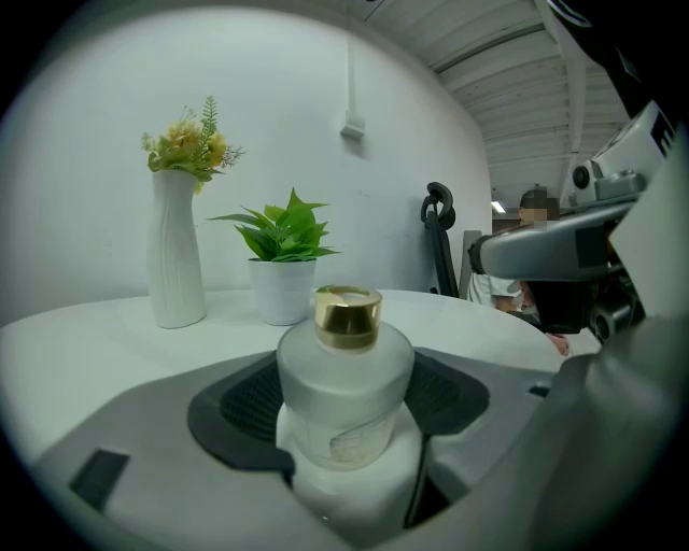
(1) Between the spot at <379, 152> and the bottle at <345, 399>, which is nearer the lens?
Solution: The bottle at <345, 399> is nearer the lens.
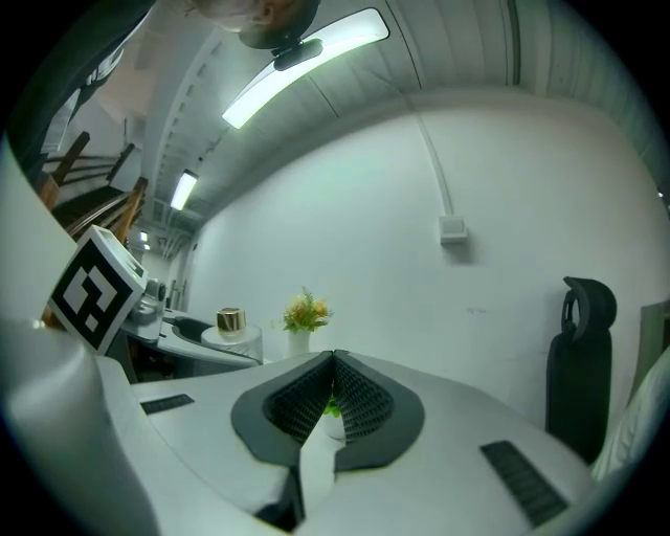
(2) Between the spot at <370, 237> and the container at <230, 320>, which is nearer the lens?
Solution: The container at <230, 320> is nearer the lens.
